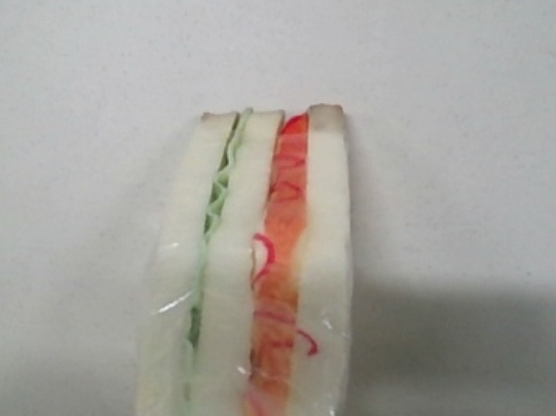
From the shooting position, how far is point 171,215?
15.5 cm

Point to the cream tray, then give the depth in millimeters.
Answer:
(542, 64), 198 millimeters

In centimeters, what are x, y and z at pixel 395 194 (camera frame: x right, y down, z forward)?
(3.9, -0.4, 20.3)

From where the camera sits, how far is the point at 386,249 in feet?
0.667

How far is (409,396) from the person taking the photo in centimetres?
20.5

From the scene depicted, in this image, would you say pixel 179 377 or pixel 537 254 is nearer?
pixel 179 377

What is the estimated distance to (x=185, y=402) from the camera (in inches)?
5.14

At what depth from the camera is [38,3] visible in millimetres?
207

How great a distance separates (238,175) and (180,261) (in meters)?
0.035

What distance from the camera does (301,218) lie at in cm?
15.0

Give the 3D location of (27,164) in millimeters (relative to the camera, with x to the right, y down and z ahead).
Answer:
(-87, -15, 210)

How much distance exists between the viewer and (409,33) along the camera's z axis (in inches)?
7.88

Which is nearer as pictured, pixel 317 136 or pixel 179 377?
pixel 179 377

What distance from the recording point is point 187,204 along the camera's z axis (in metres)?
0.158

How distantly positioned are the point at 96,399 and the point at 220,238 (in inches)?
4.11

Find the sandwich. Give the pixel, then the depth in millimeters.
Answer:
(246,347), 133 millimeters

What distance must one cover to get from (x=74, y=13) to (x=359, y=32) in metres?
0.094

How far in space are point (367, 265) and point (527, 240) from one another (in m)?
0.053
